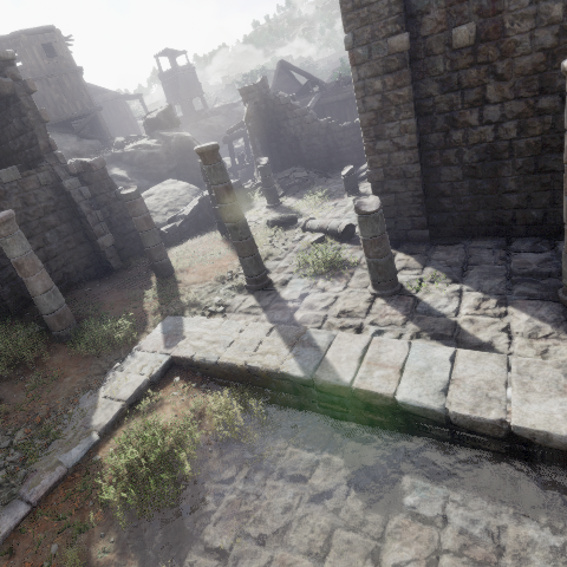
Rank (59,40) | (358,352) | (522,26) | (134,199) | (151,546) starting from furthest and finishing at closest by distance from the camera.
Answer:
(59,40), (134,199), (522,26), (358,352), (151,546)

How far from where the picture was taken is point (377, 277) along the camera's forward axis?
831 centimetres

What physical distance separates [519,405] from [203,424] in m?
4.80

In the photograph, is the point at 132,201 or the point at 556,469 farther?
the point at 132,201

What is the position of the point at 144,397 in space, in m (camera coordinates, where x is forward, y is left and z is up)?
(7.53, 2.73, -2.19)

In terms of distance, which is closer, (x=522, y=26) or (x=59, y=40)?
(x=522, y=26)

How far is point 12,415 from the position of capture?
7563 millimetres

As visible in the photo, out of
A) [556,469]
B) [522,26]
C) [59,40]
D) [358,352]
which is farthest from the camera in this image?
[59,40]

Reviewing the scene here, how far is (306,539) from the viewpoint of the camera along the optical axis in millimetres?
4924

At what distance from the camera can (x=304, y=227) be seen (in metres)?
13.2

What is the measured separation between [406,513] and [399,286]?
4.61 metres

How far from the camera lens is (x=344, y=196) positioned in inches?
615

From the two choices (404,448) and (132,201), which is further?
(132,201)

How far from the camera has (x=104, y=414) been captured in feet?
23.4

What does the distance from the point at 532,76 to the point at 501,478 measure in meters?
7.45

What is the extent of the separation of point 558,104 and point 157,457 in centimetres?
997

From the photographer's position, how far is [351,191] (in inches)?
603

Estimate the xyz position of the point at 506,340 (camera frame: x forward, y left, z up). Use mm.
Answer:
(6476, -3632, -898)

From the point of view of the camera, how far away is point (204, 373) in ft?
25.6

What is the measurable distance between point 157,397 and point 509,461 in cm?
569

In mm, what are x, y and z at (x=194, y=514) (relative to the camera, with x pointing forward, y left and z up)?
(5595, 1268, -3211)

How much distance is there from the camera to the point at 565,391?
5058 mm

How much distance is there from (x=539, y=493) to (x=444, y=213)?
6807 millimetres
